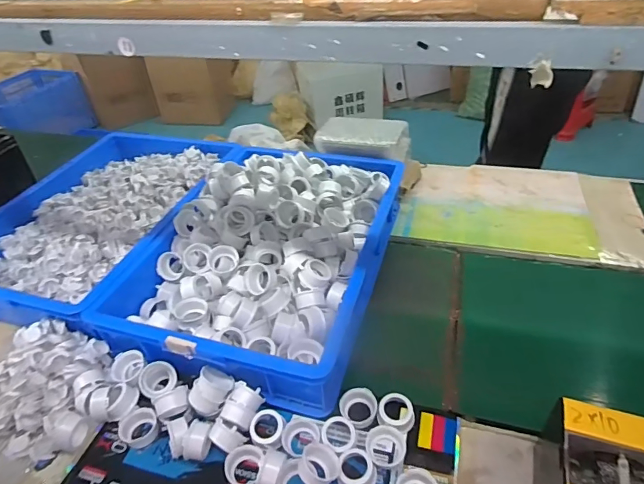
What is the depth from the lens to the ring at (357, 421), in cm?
66.0
